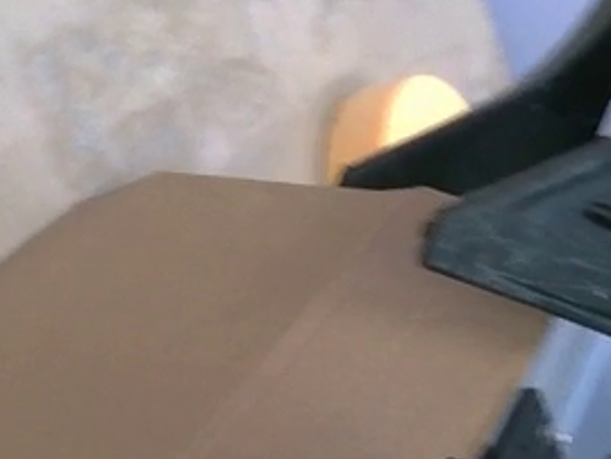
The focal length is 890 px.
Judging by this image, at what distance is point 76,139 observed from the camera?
1.100 ft

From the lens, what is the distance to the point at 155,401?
21.2 centimetres

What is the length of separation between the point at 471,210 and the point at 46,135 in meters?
0.188

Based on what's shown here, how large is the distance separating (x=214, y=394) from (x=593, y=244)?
0.093 metres

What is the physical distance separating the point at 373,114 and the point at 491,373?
0.261 m

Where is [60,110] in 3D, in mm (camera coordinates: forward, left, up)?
(331, 92, 44)

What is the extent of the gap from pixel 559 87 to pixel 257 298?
0.117 m

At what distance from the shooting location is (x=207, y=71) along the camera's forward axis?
400 millimetres

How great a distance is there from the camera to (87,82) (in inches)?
13.52

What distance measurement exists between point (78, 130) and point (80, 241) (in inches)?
2.25

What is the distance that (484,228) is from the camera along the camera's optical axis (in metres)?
0.194

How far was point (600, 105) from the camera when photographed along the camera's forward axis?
0.288 metres

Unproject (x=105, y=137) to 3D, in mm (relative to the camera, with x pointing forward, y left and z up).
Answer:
(347, 79, 36)

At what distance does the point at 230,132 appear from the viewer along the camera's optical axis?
0.408 meters

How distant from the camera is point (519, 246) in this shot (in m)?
0.195

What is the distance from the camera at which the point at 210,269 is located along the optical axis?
26.0 cm

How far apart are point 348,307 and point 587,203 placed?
6.5 cm

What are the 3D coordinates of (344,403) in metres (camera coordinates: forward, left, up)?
(0.203, -0.009, -0.040)
